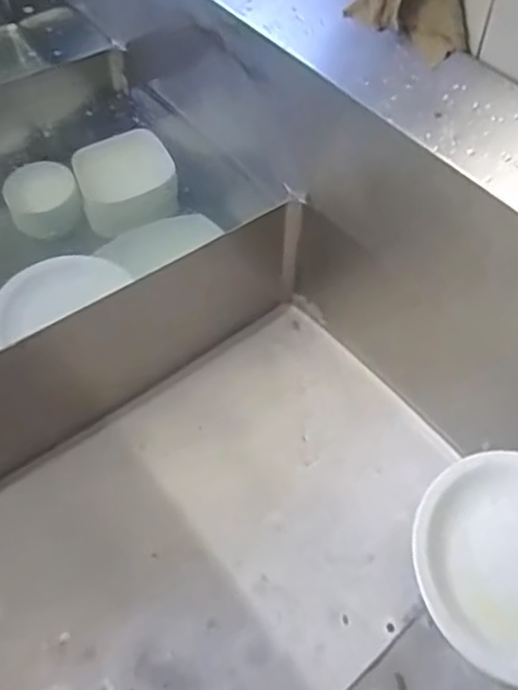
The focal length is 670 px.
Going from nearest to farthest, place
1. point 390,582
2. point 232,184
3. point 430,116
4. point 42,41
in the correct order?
point 430,116
point 390,582
point 232,184
point 42,41

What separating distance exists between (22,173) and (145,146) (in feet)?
0.610

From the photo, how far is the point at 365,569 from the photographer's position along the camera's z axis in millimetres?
793

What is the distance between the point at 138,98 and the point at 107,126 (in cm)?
7.3

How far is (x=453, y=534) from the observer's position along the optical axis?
0.590m

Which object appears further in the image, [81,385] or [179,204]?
[179,204]

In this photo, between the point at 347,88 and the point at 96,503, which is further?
the point at 96,503

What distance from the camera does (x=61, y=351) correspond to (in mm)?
773

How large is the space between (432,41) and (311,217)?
0.368 metres

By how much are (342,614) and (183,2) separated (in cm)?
88.3

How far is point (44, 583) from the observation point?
0.791 meters

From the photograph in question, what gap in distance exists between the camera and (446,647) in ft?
1.836

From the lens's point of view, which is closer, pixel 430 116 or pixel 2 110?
pixel 430 116

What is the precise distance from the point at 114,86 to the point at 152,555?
70.5cm

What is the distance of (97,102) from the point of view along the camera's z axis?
1058mm

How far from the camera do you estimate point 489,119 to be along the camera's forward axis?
60.6 cm

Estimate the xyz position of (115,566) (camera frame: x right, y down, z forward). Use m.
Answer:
(-0.156, 0.241, 0.809)

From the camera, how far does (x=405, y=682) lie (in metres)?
0.552

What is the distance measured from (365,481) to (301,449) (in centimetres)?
9.3

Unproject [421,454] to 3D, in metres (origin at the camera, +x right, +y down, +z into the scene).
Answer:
(0.213, 0.138, 0.873)

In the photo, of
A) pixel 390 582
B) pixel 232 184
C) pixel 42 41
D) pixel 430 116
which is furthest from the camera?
pixel 42 41

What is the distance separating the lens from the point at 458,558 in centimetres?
58.0

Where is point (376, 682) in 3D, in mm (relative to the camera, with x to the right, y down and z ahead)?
(94, 258, 551)
